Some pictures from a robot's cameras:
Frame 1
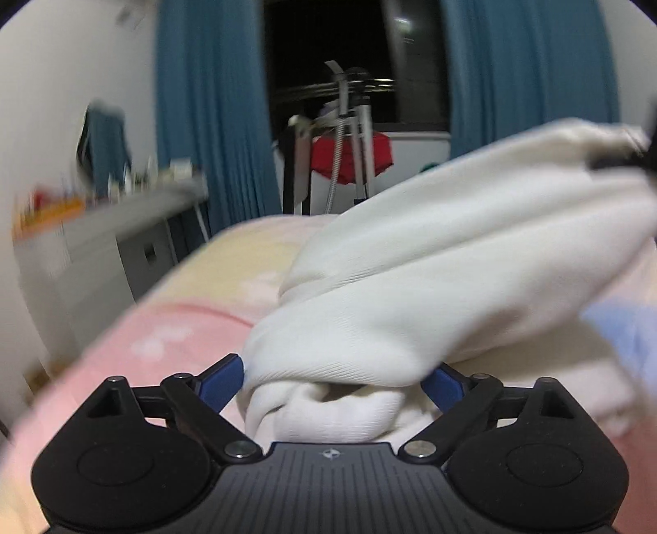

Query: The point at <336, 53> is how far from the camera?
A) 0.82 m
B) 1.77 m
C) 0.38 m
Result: B) 1.77 m
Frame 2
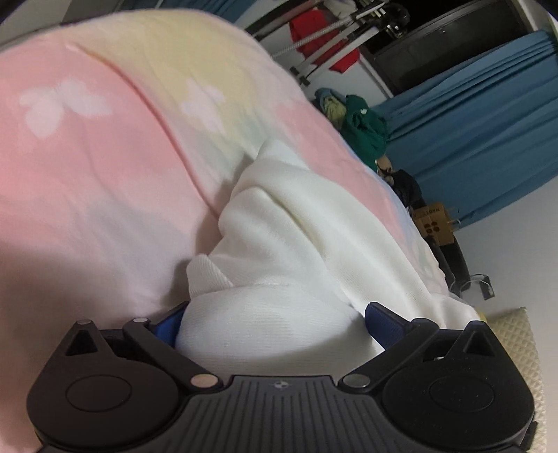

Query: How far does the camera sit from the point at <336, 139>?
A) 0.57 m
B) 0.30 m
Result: A) 0.57 m
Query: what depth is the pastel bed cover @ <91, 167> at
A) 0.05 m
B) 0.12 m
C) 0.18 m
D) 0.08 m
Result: B) 0.12 m
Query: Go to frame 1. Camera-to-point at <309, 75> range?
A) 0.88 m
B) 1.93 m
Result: B) 1.93 m
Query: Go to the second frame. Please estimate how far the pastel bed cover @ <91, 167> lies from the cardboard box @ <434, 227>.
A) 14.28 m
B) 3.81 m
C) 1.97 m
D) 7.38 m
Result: C) 1.97 m
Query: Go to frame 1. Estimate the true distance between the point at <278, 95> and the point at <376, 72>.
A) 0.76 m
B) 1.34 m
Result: A) 0.76 m
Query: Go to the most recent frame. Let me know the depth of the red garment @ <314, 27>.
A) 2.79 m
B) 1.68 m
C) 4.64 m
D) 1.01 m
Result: D) 1.01 m
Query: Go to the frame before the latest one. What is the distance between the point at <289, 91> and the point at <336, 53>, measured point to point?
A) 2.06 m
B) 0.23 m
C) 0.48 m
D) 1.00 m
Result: C) 0.48 m
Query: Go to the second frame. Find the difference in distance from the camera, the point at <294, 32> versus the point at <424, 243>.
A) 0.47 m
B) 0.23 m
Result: B) 0.23 m
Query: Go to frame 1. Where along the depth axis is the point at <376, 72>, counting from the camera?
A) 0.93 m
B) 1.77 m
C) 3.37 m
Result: B) 1.77 m
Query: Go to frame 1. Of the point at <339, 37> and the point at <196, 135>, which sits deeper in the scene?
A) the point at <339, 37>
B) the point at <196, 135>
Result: B) the point at <196, 135>
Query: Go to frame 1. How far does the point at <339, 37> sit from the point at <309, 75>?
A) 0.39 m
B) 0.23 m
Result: A) 0.39 m
